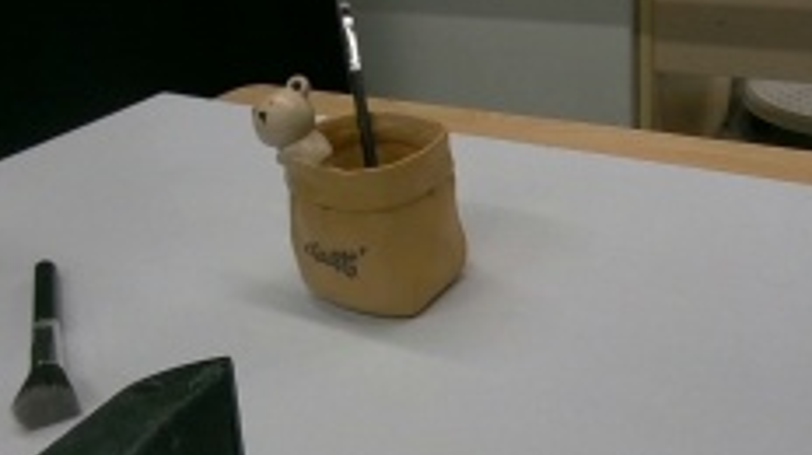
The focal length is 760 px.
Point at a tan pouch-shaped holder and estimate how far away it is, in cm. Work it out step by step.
Position in the image: (376, 225)
Endpoints: (293, 223), (457, 208)
Span in the image = sqrt((457 - 293)^2 + (223 - 208)^2) = 165 px
Actual span: about 7.5 cm
Depth = focal length * actual span / span in the image = 760 * 7.5 / 165 = 34.5 cm
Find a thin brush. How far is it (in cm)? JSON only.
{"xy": [47, 400], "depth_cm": 31.6}
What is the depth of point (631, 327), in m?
0.340
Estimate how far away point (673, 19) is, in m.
1.475
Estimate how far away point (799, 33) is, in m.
1.386
